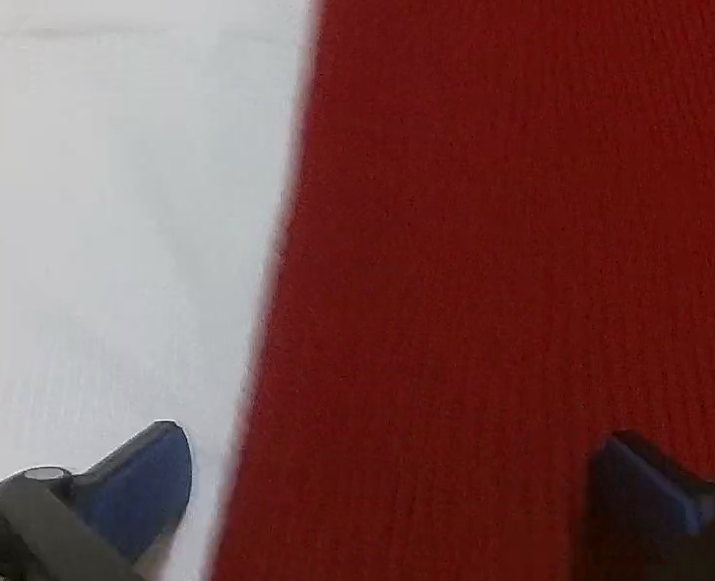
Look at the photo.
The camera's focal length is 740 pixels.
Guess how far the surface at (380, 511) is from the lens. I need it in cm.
~14.3cm
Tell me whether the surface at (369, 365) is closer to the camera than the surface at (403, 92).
yep
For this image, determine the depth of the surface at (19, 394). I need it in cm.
~16.3cm
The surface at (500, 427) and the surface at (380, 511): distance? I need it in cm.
~3.2cm
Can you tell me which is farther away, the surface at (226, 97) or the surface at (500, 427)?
the surface at (226, 97)
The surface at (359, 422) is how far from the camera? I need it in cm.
~15.1cm
